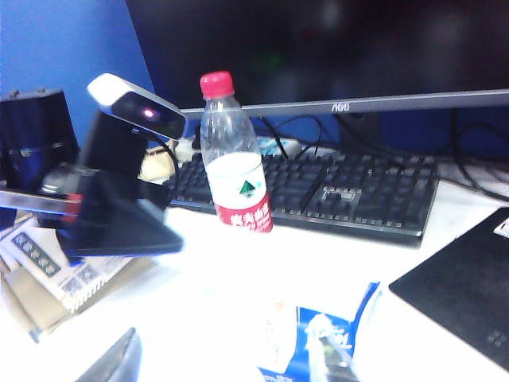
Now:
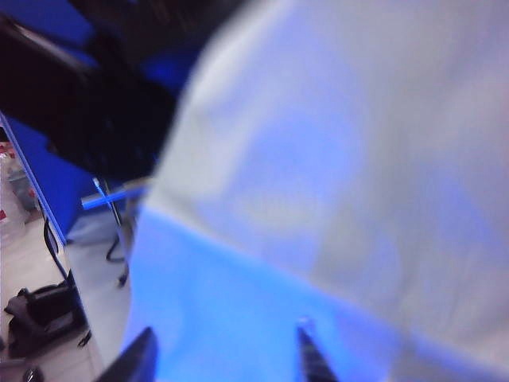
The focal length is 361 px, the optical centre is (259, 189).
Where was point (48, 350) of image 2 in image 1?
out of view
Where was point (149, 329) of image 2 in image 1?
on the gripper
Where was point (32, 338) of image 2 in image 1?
out of view
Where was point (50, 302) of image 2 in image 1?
out of view
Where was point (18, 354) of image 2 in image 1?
out of view
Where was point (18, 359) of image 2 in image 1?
out of view
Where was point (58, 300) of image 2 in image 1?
out of view
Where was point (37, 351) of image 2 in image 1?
out of view
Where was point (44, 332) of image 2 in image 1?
out of view
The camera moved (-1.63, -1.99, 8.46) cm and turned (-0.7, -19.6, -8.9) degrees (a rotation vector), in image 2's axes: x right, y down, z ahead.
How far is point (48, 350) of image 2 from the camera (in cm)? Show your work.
In image 1: out of view, so can't triangulate
Estimated depth ≈ 156.0 cm
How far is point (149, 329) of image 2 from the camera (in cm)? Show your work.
In image 1: it moves with the camera, so can't triangulate
Estimated depth ≈ 9.1 cm
